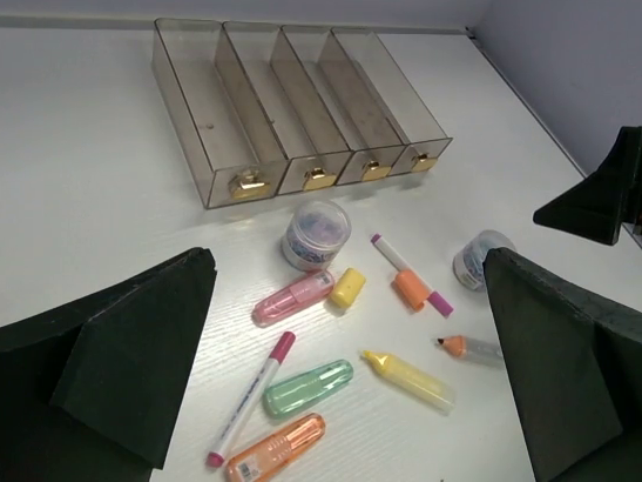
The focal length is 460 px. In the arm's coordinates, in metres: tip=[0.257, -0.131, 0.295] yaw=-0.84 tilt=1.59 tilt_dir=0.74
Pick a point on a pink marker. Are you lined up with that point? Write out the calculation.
Pink marker: at (220, 453)
Where the gripper would land if lowered vertically: (220, 445)
Error right in the image ~ 0.000 m
Error up in the image ~ -0.006 m
Image right, in the arm's axes = (cos(yaw), sin(yaw)) = (cos(-0.84), sin(-0.84)) = (0.667, -0.745)
Image up, in the arm's axes = (-sin(yaw), cos(yaw)) = (0.745, 0.667)
Move = error right * image right + error up * image up = 0.000 * (0.667, -0.745) + (-0.006) * (0.745, 0.667) = (-0.004, -0.004) m
Goal = tip + move = (0.257, -0.131) + (-0.004, -0.004) = (0.253, -0.135) m
Length of the move = sqrt((-0.004)**2 + (-0.004)**2) = 0.006 m
Lined up (within 0.02 m)? 0.006 < 0.02, so yes
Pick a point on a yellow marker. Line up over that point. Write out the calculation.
Yellow marker: at (400, 373)
Where the gripper would land if lowered vertically: (220, 445)
Error right in the image ~ 0.154 m
Error up in the image ~ 0.074 m
Image right, in the arm's axes = (cos(yaw), sin(yaw)) = (cos(-0.84), sin(-0.84)) = (0.667, -0.745)
Image up, in the arm's axes = (-sin(yaw), cos(yaw)) = (0.745, 0.667)
Move = error right * image right + error up * image up = 0.154 * (0.667, -0.745) + 0.074 * (0.745, 0.667) = (0.158, -0.065) m
Goal = tip + move = (0.257, -0.131) + (0.158, -0.065) = (0.415, -0.196) m
Length of the move = sqrt(0.158**2 + (-0.065)**2) = 0.171 m
Lined up already (within 0.02 m)? 0.171 >= 0.02, so no
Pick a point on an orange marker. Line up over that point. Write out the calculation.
Orange marker: at (471, 349)
Where the gripper would land if lowered vertically: (220, 445)
Error right in the image ~ 0.242 m
Error up in the image ~ 0.112 m
Image right, in the arm's axes = (cos(yaw), sin(yaw)) = (cos(-0.84), sin(-0.84)) = (0.667, -0.745)
Image up, in the arm's axes = (-sin(yaw), cos(yaw)) = (0.745, 0.667)
Move = error right * image right + error up * image up = 0.242 * (0.667, -0.745) + 0.112 * (0.745, 0.667) = (0.245, -0.106) m
Goal = tip + move = (0.257, -0.131) + (0.245, -0.106) = (0.502, -0.237) m
Length of the move = sqrt(0.245**2 + (-0.106)**2) = 0.267 m
Lined up already (within 0.02 m)? 0.267 >= 0.02, so no
